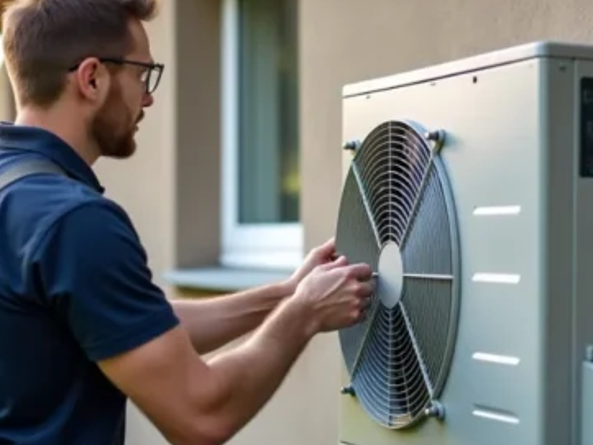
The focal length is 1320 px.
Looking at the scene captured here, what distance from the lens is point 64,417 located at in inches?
88.6

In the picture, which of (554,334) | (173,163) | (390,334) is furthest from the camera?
(173,163)

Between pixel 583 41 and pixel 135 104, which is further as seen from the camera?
pixel 583 41

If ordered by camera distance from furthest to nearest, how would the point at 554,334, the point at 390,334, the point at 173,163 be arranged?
the point at 173,163 > the point at 390,334 > the point at 554,334

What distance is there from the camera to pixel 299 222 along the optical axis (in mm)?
5234

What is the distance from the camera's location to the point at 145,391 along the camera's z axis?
2176 millimetres

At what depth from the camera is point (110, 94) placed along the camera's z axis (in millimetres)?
2422

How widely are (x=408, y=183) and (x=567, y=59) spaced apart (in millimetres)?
521

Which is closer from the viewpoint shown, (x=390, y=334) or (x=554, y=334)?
(x=554, y=334)

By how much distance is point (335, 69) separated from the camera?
4439 mm

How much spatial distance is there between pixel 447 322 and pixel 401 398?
28 centimetres

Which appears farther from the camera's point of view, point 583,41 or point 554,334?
point 583,41

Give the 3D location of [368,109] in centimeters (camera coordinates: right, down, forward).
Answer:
(16, -26, 298)

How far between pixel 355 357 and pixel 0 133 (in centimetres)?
102

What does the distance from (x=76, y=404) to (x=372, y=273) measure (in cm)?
87

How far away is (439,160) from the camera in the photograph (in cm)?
267

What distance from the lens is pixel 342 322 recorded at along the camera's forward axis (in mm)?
2562

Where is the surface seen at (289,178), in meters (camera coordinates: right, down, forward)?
(-0.03, -0.18, 5.40)

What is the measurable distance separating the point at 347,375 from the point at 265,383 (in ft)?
2.57

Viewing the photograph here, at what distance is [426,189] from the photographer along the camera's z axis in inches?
107

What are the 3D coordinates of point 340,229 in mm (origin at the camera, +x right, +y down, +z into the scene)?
(104, 15, 3082)

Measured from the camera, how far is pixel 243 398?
2289mm

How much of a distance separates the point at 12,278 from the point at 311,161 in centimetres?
249
